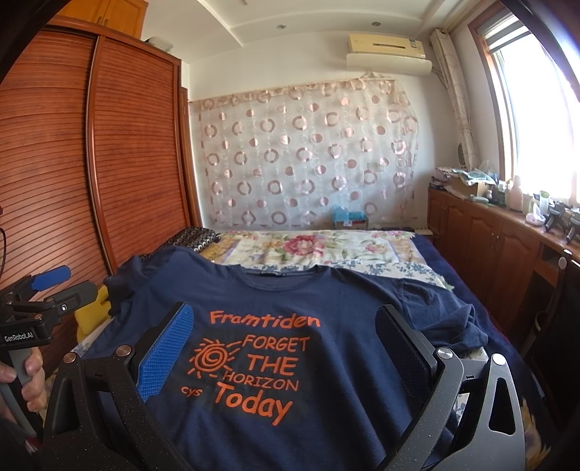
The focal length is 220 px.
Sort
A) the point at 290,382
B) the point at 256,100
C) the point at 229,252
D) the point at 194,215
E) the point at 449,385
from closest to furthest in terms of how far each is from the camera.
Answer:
the point at 449,385, the point at 290,382, the point at 229,252, the point at 194,215, the point at 256,100

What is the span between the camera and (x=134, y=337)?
0.301m

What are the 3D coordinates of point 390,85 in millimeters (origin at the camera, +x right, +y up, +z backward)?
(1045, 1504, -1610)

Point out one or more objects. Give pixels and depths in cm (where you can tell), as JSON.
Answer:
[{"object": "wooden slatted wardrobe", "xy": [73, 162]}, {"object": "bed", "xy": [435, 275], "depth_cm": 40.2}]

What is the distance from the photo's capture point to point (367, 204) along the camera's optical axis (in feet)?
6.791

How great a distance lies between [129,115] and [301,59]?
69.61 inches

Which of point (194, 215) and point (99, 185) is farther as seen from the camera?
point (194, 215)

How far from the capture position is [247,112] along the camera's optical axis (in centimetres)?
197.2

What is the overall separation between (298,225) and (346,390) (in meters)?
2.101

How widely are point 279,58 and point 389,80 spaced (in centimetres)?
112.5

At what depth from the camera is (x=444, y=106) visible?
5.091 feet

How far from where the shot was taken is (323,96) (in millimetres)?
1800

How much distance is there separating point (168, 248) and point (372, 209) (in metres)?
1.982

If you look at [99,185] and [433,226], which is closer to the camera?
[99,185]

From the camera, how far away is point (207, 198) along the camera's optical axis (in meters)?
2.360

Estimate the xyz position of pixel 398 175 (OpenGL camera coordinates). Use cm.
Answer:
(110.3, 62.1, -189.5)

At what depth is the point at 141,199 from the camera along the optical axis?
3.224 feet

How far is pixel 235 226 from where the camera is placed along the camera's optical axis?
7.896 ft
